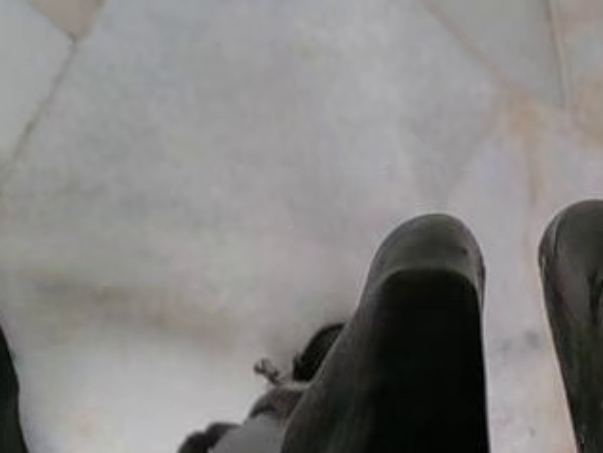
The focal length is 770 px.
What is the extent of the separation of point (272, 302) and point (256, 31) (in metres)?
0.220

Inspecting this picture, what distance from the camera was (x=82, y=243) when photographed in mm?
656

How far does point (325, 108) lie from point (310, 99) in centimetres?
1.4

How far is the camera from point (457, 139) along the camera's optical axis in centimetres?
62.0

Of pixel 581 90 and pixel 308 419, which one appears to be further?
pixel 581 90

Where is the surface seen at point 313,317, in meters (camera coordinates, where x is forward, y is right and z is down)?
(0.636, 0.011, 0.075)

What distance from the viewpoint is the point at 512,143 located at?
0.615 m

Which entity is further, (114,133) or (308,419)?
(114,133)

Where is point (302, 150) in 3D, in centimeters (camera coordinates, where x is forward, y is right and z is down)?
(63.4, 0.2, -6.1)

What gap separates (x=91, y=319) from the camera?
657mm

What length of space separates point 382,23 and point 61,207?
300 mm

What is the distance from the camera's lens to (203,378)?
0.647m

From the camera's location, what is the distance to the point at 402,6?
0.623 meters

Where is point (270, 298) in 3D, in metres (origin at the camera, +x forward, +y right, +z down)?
(0.639, -0.024, 0.060)

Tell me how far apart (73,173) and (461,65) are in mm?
327

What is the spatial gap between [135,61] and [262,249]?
18.2 cm

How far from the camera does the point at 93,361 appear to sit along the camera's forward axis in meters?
0.658

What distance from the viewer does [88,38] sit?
65.1cm

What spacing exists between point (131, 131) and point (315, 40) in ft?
0.544

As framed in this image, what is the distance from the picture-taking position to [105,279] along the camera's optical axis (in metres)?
0.655
